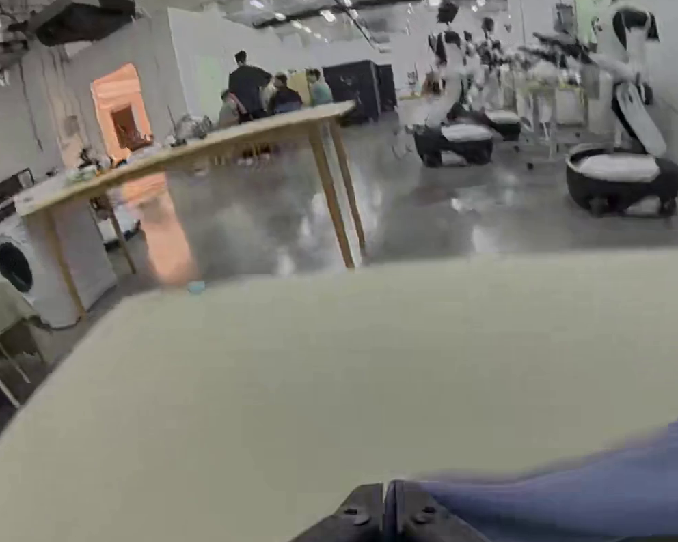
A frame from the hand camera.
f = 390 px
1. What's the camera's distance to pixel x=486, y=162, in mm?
around 3311 mm
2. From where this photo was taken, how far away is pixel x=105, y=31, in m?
around 5.179 m
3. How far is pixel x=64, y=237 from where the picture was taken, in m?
around 1.957 m
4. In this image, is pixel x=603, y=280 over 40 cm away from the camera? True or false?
true
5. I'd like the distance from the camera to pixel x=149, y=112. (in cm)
around 603.9 cm
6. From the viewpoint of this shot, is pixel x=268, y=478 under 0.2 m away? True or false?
false
